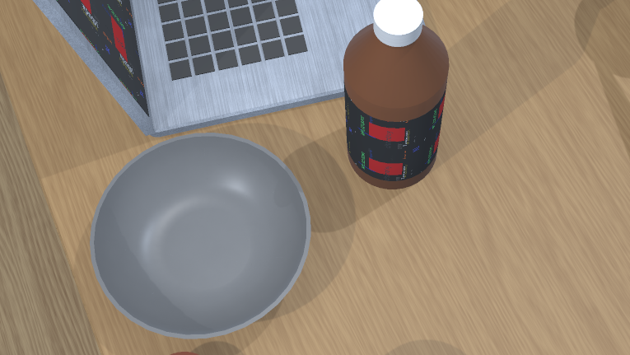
the spot at pixel (114, 211) rearward offset from the bottle at (394, 95) ... 9.3 centimetres
nearer to lens (the bowl at (200, 235) / the spot at pixel (77, 295)) ... the bowl at (200, 235)
the bottle at (394, 95) → the bowl at (200, 235) length ... 19.7 centimetres
viewer distance to the spot at pixel (113, 109) ... 77.5 centimetres
d(the spot at pixel (114, 211), the spot at pixel (183, 238)) ... 5.4 centimetres
real distance the spot at pixel (191, 99) to the spot at pixel (113, 109) ... 6.7 centimetres
the spot at pixel (238, 269) distance to camera ... 70.6 centimetres
